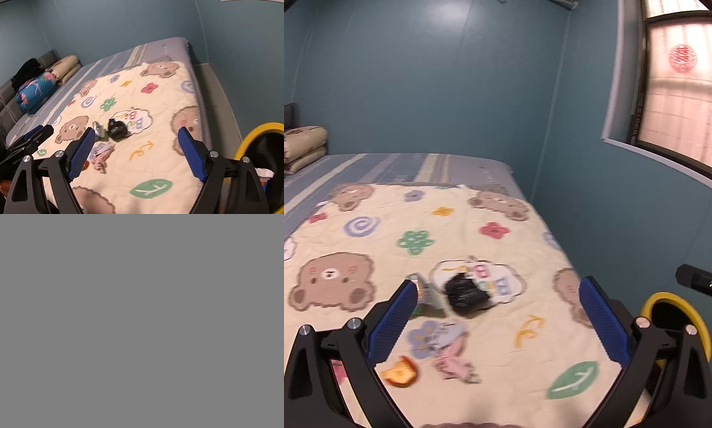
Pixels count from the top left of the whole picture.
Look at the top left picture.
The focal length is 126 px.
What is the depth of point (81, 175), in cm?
32.8
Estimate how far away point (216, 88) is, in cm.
112.4
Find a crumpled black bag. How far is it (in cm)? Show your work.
Location: (117, 129)
Edges: (107, 126), (127, 134)
Apparent span = sqrt((127 - 107)**2 + (134 - 126)**2) = 22 px
Physical span ~ 7.7 cm
Depth = focal length * physical span / apparent span = 126 * 7.7 / 22 = 44.1 cm
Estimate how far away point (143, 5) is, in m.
1.332
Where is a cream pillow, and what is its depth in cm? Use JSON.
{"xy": [67, 66], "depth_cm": 175.9}
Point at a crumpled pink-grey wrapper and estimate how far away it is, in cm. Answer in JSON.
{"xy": [100, 153], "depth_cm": 37.8}
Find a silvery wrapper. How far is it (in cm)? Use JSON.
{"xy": [99, 128], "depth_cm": 45.5}
